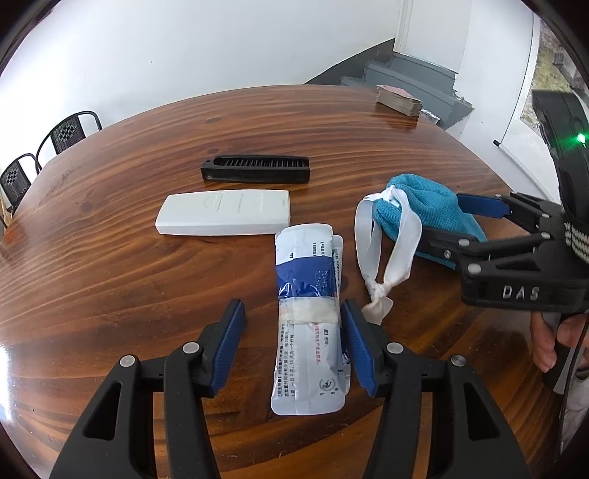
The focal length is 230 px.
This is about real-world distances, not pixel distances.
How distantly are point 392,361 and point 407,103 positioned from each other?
516 millimetres

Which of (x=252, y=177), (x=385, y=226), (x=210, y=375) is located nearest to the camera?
(x=210, y=375)

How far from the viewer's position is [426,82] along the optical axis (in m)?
1.092

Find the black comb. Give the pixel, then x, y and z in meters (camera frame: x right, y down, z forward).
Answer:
(256, 170), at (-0.030, -0.067, 0.190)

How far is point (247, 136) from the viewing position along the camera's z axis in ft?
0.863

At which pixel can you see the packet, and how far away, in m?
(308, 324), 0.097 m

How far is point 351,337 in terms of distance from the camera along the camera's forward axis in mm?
92

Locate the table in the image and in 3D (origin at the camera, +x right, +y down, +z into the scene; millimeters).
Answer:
[147,276], at (-102, 22, 137)

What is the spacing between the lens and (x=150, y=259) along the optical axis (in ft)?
0.480

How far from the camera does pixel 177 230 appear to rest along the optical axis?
0.152m

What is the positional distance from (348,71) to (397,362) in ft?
6.622

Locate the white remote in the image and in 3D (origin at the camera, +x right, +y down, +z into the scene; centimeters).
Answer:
(224, 217), at (-4.5, -2.0, 15.1)

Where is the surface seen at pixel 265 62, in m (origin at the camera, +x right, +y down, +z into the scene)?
(-0.175, -1.318, 1.214)

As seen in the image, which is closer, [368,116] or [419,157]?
[419,157]

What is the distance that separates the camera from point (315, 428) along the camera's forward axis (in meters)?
0.088

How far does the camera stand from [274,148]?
9.60 inches

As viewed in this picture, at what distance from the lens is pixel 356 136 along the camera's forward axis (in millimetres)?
283

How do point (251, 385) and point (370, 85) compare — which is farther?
point (370, 85)

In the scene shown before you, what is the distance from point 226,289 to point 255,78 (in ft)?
5.632

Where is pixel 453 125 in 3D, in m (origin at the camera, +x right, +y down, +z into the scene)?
(0.960, -0.710, 0.930)

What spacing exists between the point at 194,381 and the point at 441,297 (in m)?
0.162
